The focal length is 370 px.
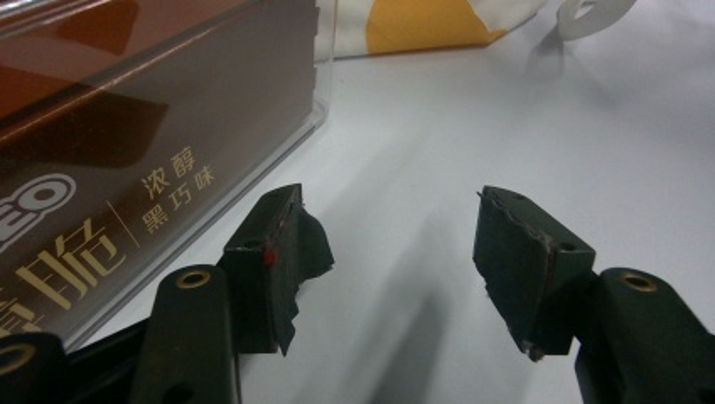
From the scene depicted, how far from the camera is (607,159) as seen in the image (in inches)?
6.92

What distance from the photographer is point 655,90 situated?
21.6 centimetres

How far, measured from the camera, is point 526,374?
0.112 m

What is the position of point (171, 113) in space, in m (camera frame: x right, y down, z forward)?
(-0.046, -0.022, 0.089)

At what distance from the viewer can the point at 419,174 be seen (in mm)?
154

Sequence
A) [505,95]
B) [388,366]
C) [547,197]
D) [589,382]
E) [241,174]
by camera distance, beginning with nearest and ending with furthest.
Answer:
[589,382]
[388,366]
[241,174]
[547,197]
[505,95]

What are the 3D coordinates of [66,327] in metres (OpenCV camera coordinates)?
(-0.074, 0.032, 0.092)

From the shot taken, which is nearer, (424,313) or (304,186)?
(424,313)

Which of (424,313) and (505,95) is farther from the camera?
(505,95)

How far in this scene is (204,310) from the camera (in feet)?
0.187

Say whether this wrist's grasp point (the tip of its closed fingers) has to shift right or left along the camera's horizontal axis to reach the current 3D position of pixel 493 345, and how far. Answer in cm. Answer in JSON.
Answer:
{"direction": "right", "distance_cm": 3.3}

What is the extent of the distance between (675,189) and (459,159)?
104 mm

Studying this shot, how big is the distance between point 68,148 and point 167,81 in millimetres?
26

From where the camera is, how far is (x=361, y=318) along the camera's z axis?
116mm

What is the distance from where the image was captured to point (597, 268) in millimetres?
134

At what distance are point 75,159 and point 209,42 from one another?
4.1cm

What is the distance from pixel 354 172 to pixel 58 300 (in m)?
0.101

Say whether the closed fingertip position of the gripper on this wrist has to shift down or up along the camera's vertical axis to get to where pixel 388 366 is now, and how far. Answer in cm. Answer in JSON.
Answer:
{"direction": "down", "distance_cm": 4.7}

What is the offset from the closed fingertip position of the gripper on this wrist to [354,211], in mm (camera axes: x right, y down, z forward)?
(-11, 1, 28)

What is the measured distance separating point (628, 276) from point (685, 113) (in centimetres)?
20.6

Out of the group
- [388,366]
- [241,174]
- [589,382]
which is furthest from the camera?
[241,174]

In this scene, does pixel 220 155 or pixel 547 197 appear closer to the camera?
pixel 220 155

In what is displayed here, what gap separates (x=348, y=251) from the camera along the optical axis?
0.423ft

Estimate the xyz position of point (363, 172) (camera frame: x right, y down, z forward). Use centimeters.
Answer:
(0.2, -1.2, 15.1)

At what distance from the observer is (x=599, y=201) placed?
0.159 metres

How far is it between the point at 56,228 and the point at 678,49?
0.351 m

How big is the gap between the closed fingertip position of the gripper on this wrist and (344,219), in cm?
2.9
